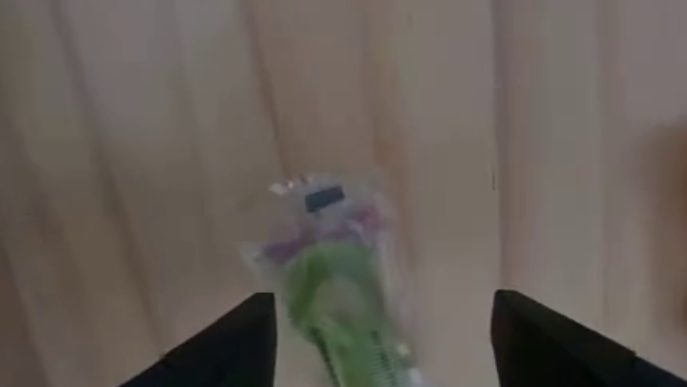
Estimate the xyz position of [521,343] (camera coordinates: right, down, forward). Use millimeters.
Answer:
(30, 25, 88)

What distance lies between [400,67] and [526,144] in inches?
1.48

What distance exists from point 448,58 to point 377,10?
0.065 feet

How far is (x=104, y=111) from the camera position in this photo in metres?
0.111

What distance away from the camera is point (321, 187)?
0.124 m

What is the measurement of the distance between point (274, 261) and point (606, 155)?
0.292ft

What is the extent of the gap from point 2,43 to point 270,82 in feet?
0.182

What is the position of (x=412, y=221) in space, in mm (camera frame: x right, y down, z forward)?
(17, 7, 130)

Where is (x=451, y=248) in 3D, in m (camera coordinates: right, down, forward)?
(0.027, 0.014, 0.133)

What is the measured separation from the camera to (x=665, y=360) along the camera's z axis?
15.3 cm

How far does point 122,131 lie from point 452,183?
7.8 centimetres

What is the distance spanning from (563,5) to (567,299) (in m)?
0.075

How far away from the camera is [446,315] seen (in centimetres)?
13.6

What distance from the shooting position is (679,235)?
14.6 cm

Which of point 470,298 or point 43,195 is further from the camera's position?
point 470,298

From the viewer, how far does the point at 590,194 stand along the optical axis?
13.8cm

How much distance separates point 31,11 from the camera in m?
0.105

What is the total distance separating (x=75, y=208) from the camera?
11.4 cm

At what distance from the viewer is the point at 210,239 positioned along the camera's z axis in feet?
0.396

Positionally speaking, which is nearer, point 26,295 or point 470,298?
point 26,295
